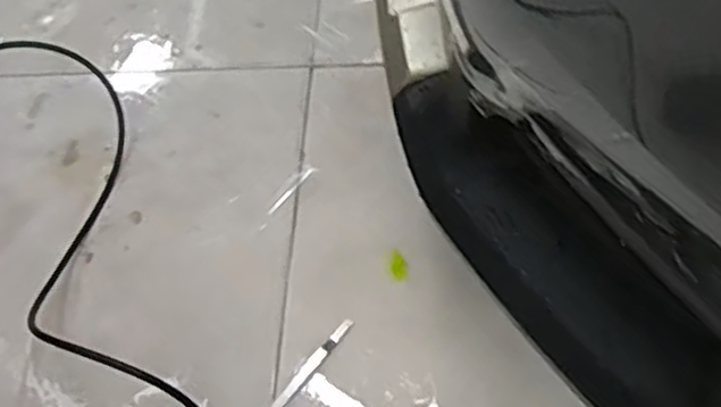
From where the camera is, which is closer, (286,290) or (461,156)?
(461,156)

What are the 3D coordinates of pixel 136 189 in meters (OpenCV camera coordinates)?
(-0.271, -0.017, 0.932)

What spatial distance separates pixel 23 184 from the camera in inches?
38.62

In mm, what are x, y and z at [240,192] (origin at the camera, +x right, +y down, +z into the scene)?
(-145, -13, 925)

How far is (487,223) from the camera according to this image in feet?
1.820

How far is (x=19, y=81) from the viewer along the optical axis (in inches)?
40.55

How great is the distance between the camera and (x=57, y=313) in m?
0.835

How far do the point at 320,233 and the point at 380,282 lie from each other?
0.100m

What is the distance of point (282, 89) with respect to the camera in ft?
3.265

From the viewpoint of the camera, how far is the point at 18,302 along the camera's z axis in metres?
0.878

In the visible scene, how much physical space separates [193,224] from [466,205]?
1.443 feet

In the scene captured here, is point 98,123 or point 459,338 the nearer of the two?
point 459,338

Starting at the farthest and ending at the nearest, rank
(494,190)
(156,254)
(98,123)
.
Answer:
(98,123)
(156,254)
(494,190)

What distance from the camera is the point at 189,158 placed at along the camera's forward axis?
955 millimetres

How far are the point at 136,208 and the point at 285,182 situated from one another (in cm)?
17.9

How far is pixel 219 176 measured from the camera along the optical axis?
93.8cm

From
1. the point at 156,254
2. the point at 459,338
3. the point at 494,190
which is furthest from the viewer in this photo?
the point at 156,254

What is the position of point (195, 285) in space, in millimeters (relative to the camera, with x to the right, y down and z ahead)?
(-184, 92, 859)

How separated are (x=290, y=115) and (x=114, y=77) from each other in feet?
0.794

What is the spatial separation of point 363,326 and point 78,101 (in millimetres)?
491

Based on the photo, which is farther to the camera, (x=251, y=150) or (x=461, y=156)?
(x=251, y=150)

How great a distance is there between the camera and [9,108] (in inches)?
40.49

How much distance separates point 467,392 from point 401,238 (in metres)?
0.181
